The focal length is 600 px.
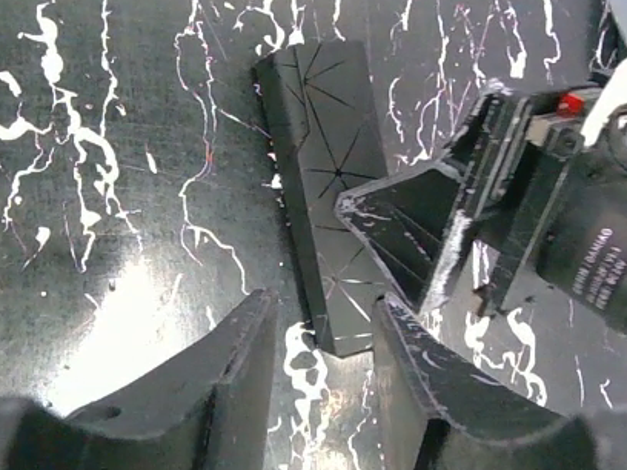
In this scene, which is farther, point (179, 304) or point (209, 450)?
point (179, 304)

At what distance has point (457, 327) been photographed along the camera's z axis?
385 mm

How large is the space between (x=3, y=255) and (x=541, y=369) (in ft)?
1.146

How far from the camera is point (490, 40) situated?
403mm

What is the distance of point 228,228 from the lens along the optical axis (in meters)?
0.312

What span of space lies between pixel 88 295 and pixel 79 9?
132 mm

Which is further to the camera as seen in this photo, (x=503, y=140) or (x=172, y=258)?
(x=172, y=258)

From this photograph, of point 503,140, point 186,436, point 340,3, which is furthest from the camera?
point 340,3

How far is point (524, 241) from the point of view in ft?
0.723

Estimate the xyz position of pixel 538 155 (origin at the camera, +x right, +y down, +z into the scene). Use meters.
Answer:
(0.082, -0.029, 0.214)

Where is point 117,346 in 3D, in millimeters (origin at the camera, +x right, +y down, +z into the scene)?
(-92, 52, 284)

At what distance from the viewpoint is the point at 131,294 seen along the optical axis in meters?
0.288

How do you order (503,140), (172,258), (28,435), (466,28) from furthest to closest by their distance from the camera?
(466,28) → (172,258) → (503,140) → (28,435)

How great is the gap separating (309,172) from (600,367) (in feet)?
0.988

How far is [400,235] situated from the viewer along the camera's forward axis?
0.264 metres

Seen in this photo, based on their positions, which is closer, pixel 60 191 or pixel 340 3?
pixel 60 191

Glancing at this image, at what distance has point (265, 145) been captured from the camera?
0.322 m

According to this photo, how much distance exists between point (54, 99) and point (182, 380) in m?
0.223

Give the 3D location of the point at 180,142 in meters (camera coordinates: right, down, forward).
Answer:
(-0.066, -0.046, 0.300)

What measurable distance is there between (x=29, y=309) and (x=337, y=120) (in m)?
0.170

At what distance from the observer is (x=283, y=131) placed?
0.305 metres

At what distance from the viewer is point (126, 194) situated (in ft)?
0.943

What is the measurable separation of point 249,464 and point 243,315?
0.115 ft
